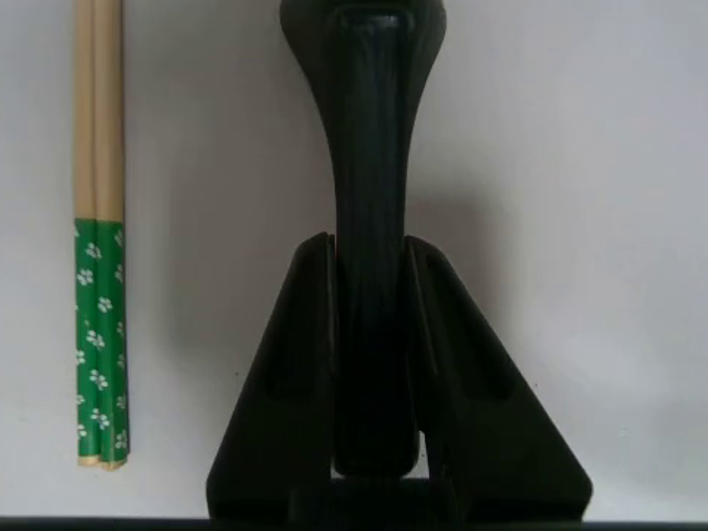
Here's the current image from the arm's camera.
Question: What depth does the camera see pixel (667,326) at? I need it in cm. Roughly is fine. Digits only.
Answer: 16

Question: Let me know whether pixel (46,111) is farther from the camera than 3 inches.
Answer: Yes.

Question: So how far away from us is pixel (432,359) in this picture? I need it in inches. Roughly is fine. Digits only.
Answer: 4

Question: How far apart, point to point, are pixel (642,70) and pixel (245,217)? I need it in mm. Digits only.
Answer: 136

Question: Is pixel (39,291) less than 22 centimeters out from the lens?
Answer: Yes.

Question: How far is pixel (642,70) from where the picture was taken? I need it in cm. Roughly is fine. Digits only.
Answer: 16

